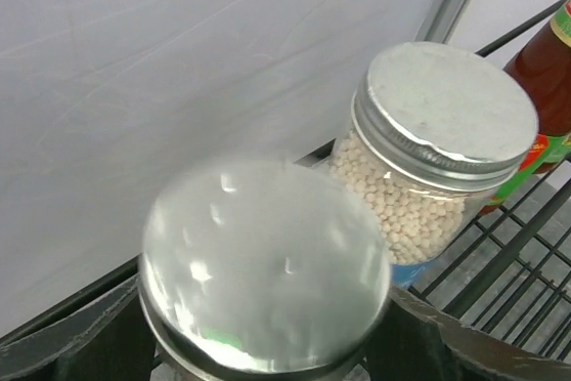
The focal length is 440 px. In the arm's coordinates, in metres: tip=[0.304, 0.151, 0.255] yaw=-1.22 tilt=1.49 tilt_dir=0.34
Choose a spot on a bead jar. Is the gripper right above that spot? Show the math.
Bead jar: at (439, 143)
Going straight down, the gripper lands at: (259, 282)
Gap right in the image ≈ 0.047 m
Gap up in the image ≈ 0.022 m
Image right, in the arm's axes = (cos(yaw), sin(yaw)) = (cos(-1.22), sin(-1.22)) = (0.344, -0.939)
Image up, in the arm's axes = (-sin(yaw), cos(yaw)) = (0.939, 0.344)
Move = gap right * image right + gap up * image up = 0.047 * (0.344, -0.939) + 0.022 * (0.939, 0.344) = (0.037, -0.037) m
New position = tip + move = (0.304, 0.151) + (0.037, -0.037) = (0.341, 0.114) m
Distance to move = sqrt(0.037^2 + (-0.037)^2) = 0.052 m
Lined up (within 0.02 m)? 0.052 >= 0.02, so no
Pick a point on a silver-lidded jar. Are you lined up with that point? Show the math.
Silver-lidded jar: at (265, 287)
Going straight down, the gripper lands at: (259, 282)
Gap right in the image ≈ -0.004 m
Gap up in the image ≈ -0.024 m
Image right, in the arm's axes = (cos(yaw), sin(yaw)) = (cos(-1.22), sin(-1.22)) = (0.344, -0.939)
Image up, in the arm's axes = (-sin(yaw), cos(yaw)) = (0.939, 0.344)
Move = gap right * image right + gap up * image up = -0.004 * (0.344, -0.939) + (-0.024) * (0.939, 0.344) = (-0.024, -0.004) m
New position = tip + move = (0.304, 0.151) + (-0.024, -0.004) = (0.280, 0.147) m
Distance to move = sqrt((-0.024)^2 + (-0.004)^2) = 0.024 m
Lined up (within 0.02 m)? 0.024 >= 0.02, so no
